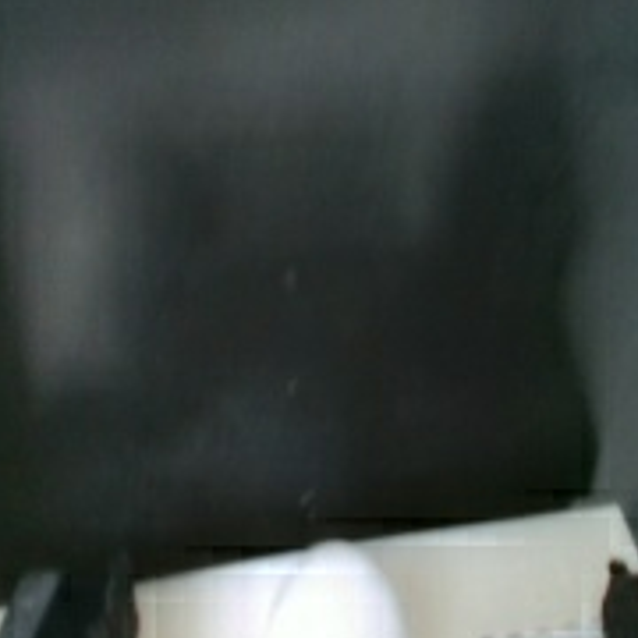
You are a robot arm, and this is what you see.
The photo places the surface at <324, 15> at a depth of 0.069 metres.
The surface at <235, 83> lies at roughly 0.071 metres from the camera.
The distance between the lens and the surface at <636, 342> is 0.093 metres.
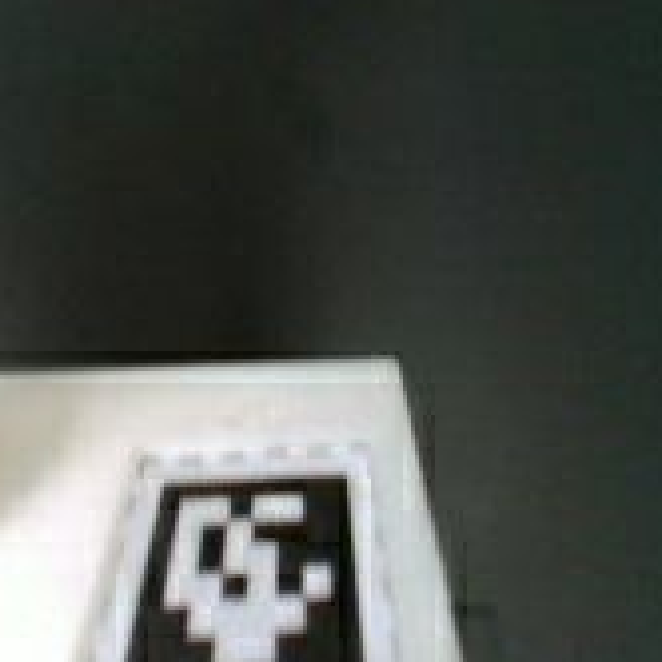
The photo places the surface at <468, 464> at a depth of 0.150 metres.
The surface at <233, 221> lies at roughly 0.133 metres from the camera.
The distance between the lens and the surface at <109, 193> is 0.129 metres.
